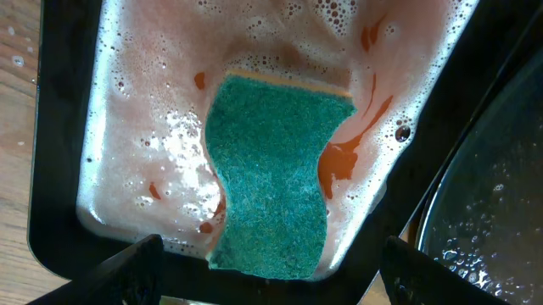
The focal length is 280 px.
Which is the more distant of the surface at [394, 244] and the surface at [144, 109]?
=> the surface at [144, 109]
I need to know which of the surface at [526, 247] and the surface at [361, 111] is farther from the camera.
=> the surface at [526, 247]
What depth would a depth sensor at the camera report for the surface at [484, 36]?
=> 14 cm
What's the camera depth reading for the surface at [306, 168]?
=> 15 cm
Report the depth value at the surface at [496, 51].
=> 13 cm
